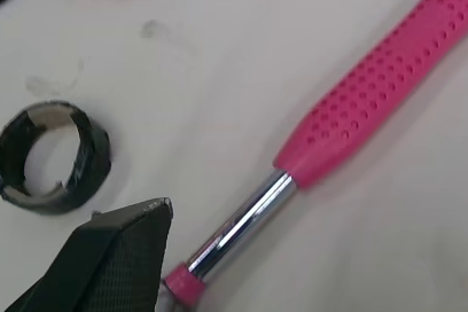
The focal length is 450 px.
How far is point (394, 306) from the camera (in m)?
0.142
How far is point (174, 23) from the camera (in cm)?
20.1
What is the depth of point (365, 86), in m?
0.154
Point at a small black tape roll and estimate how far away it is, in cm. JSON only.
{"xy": [7, 154], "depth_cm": 17.1}
